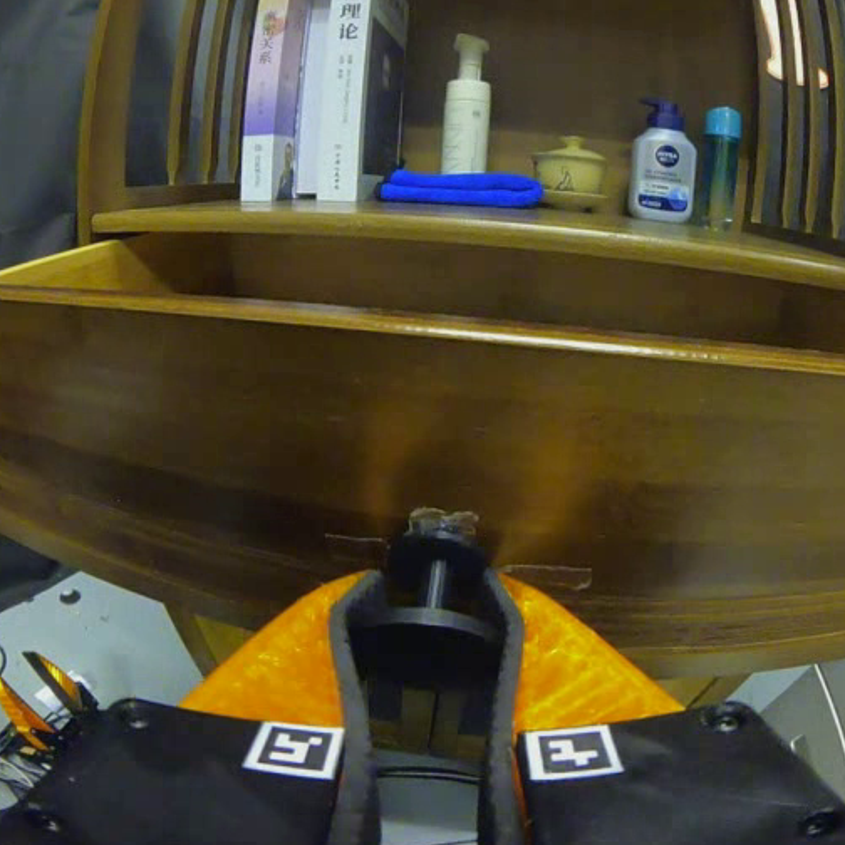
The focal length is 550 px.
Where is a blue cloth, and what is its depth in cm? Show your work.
Pixel: (411, 188)
Edges: (379, 186), (542, 191)
Size in the image = √((542 − 379)² + (191 − 186)²) = 163 px
True size ≈ 13.7 cm
Distance = focal length × true size / size in the image = 550 × 13.7 / 163 = 46.2 cm
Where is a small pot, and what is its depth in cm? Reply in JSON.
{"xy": [569, 166], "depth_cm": 47.7}
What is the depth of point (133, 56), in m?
0.282
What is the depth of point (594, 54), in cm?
50.7
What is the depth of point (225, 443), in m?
0.151
